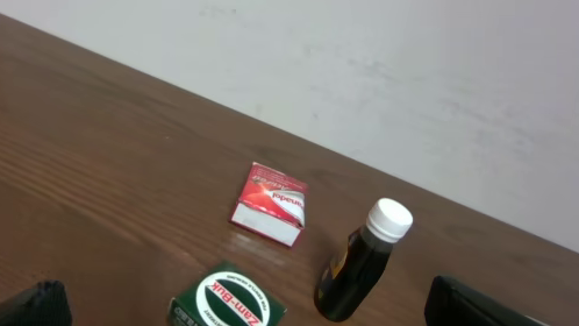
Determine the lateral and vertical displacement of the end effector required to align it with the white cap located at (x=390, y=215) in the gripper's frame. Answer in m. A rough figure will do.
In the tool frame, pointing the fingers straight at the white cap located at (x=390, y=215) calls for a shift of 0.11 metres right and 0.08 metres down.
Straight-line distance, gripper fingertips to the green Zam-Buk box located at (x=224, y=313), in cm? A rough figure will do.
Around 18 centimetres to the green Zam-Buk box located at (x=224, y=313).
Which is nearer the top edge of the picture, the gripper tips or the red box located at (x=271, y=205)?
The red box located at (x=271, y=205) is nearer the top of the picture than the gripper tips.
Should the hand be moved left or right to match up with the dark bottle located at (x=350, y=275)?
Right!
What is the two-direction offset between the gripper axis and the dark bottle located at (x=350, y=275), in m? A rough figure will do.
Aligning the claw with the dark bottle located at (x=350, y=275) in the gripper's frame takes 0.09 metres right and 0.14 metres down.
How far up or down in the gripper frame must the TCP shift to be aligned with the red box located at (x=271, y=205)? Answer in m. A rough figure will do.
In the end effector's frame, the vertical correction needed to align with the red box located at (x=271, y=205) is 0.13 metres down.
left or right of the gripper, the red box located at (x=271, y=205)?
My answer: right.
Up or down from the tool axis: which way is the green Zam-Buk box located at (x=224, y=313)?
In the gripper's frame, pointing straight at the green Zam-Buk box located at (x=224, y=313) requires the gripper to move down.
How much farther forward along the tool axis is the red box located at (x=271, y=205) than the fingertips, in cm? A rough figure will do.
Something like 25 centimetres.
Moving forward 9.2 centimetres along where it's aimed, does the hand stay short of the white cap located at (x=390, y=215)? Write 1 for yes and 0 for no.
1
